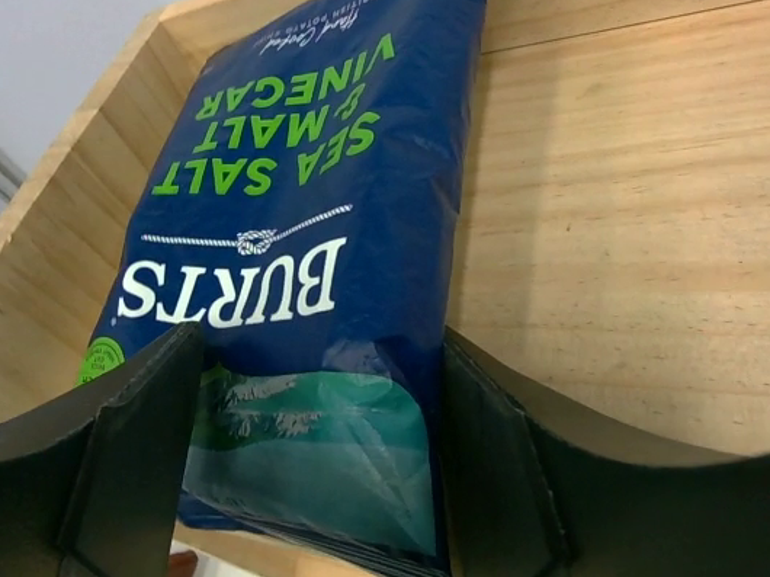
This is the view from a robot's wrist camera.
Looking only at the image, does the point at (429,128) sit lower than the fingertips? No.
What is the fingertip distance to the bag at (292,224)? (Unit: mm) 29 mm.
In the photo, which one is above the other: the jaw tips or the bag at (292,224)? The bag at (292,224).
